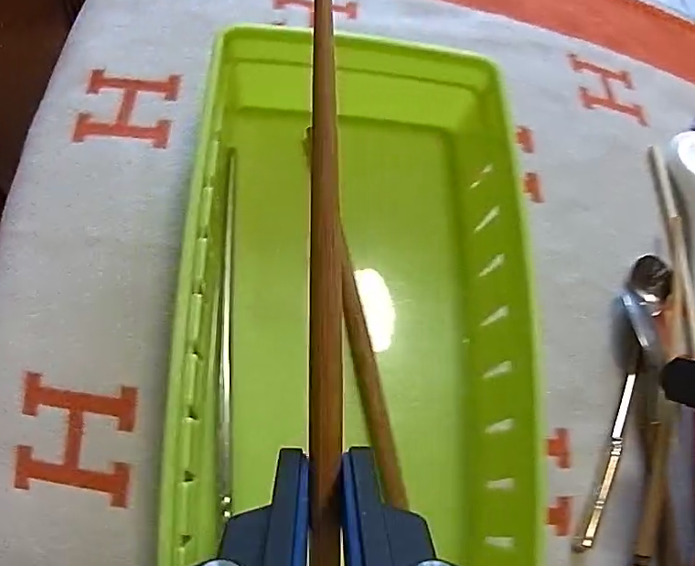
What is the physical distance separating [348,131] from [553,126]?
113 millimetres

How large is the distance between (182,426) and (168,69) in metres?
0.176

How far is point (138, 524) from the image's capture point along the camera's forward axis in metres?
0.178

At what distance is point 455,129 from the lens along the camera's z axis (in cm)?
25.1

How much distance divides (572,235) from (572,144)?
0.184 ft

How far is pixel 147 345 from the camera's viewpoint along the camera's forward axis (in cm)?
20.2

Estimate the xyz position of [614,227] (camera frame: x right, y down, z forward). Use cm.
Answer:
(13.5, -3.0, 26.1)

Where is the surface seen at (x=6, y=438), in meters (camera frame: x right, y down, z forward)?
(-0.128, 0.057, 0.178)

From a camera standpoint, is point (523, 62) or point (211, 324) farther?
point (523, 62)

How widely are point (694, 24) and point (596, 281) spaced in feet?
0.978

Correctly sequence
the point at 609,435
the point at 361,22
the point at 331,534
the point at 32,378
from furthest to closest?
the point at 361,22
the point at 609,435
the point at 32,378
the point at 331,534

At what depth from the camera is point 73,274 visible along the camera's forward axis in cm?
20.6

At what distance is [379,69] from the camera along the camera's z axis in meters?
0.226

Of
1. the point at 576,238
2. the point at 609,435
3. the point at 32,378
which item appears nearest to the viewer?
the point at 32,378

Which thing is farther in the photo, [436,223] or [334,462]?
[436,223]

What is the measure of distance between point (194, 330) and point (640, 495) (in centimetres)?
20.1

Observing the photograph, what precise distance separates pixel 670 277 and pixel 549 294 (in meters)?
0.070

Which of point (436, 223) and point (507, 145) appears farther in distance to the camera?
point (436, 223)

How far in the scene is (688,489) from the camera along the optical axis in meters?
0.219

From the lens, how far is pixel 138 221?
0.218 meters

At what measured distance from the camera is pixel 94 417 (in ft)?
0.618

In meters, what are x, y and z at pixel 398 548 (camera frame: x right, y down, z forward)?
(0.009, 0.044, 0.086)

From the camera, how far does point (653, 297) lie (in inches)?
9.56
